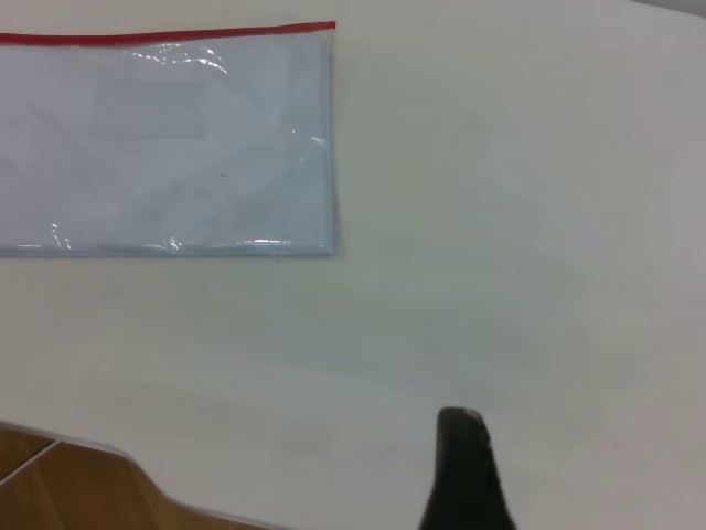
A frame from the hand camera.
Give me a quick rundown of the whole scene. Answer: A clear plastic pouch with a red strip along its top edge lies on a pale tabletop, cut off by the left side of the frame. A dark gripper finger pokes in from the bottom, and some brown floor shows past the table edge at bottom left. The rest of the tabletop is empty.
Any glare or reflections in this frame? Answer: Yes, there are small bright reflections on the shiny plastic of the pouch.
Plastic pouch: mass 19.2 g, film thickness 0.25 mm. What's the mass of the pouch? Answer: The pouch has a mass of 19.2 g.
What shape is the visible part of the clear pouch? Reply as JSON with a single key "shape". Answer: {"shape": "rectangular"}
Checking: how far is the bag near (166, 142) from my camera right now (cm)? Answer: 56.8 cm.
